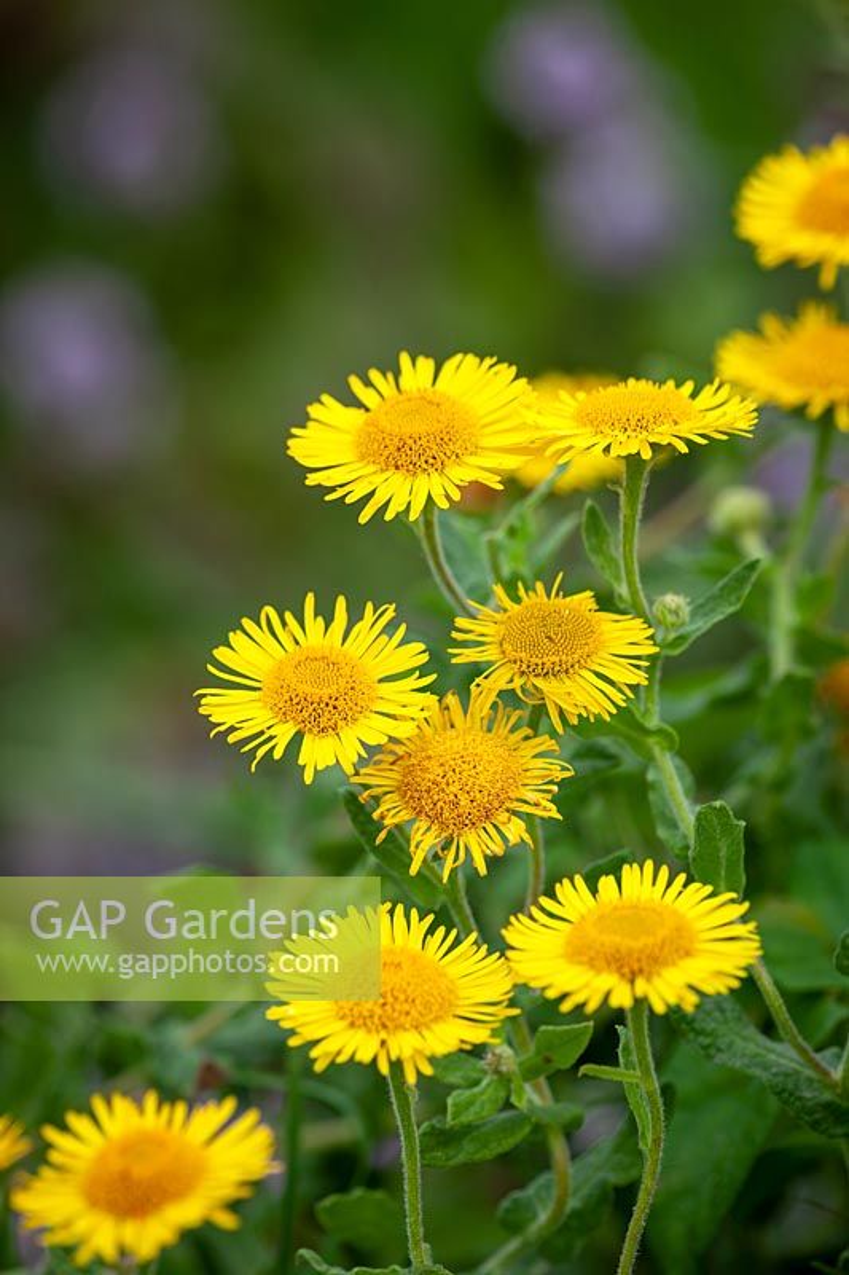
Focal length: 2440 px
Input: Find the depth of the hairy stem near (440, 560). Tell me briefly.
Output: Maybe 10.5in.
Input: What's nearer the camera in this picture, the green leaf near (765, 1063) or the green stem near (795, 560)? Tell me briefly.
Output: The green leaf, it seems.
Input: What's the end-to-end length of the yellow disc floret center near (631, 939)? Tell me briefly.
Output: About 0.5in.
